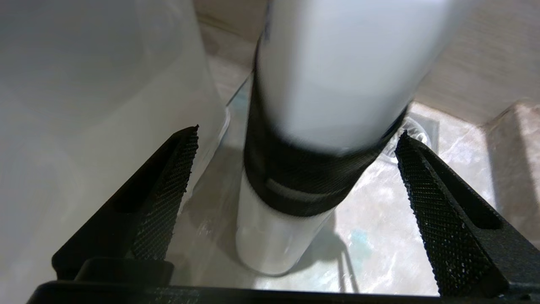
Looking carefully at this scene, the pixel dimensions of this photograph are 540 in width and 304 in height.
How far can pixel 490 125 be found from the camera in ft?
1.200

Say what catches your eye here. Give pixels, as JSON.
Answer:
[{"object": "black band", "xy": [304, 169]}]

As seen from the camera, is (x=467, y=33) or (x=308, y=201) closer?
(x=308, y=201)

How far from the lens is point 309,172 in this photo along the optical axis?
0.328ft

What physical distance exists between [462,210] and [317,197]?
0.050 m

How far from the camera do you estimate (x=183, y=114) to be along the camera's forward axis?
0.227 meters

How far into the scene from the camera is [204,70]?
0.805ft

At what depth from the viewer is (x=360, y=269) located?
253 millimetres

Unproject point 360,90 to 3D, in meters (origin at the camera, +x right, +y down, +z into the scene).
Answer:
(0.025, -0.017, 0.073)

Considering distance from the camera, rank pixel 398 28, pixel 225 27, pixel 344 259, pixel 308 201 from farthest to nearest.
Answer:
1. pixel 225 27
2. pixel 344 259
3. pixel 308 201
4. pixel 398 28

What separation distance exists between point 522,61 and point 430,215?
1.080ft

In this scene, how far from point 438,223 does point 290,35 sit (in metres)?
0.075

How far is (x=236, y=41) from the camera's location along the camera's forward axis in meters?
0.445

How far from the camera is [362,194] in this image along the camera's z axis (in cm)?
30.2

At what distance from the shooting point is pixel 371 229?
0.913 feet

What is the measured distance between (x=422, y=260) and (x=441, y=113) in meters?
0.218

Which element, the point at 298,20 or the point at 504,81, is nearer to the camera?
the point at 298,20

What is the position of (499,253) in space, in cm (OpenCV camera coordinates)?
(5.8, 2.6, 6.8)
